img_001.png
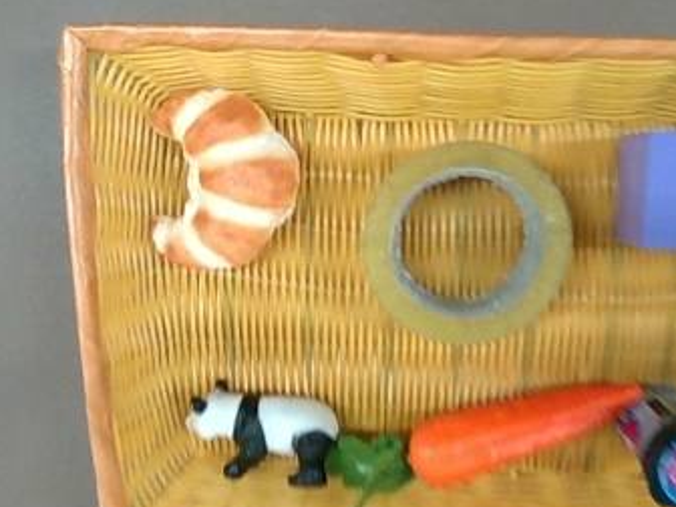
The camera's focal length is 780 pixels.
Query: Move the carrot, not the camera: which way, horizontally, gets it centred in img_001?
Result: left
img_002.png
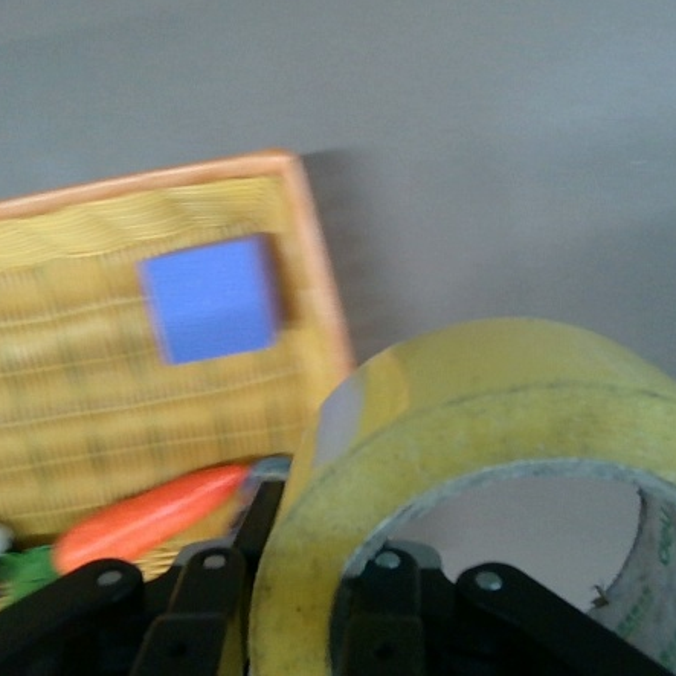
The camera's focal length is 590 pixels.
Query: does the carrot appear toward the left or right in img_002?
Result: left
